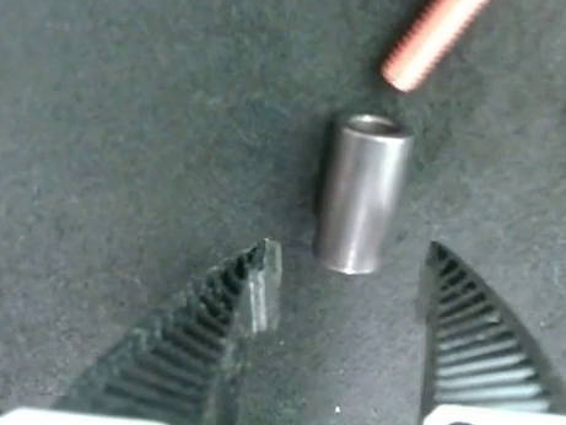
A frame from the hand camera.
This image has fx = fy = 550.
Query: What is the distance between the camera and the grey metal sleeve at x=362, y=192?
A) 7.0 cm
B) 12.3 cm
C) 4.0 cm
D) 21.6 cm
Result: B)
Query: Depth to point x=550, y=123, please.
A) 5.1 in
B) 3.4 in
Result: A)
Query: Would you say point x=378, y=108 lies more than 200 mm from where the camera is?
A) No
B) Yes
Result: A)
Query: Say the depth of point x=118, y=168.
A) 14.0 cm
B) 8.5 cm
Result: A)
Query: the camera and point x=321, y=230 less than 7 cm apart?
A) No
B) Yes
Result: A)
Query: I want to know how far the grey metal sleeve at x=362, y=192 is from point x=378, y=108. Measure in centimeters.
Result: 2.1 cm
